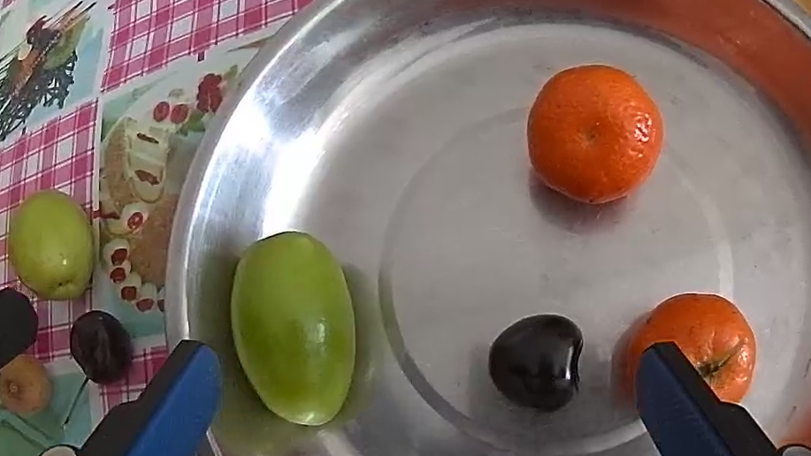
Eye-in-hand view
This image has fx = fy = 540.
Can you tell whether the tangerine seen at x=595, y=126 is broader than 0.6 inches? Reply YES or NO. Answer: YES
please estimate depth for the small dark plum seen at x=537, y=353
Use inches. Number only. Answer: 5
Camera-to-tangerine seen at x=595, y=126 range in inches? Number only. Answer: 5
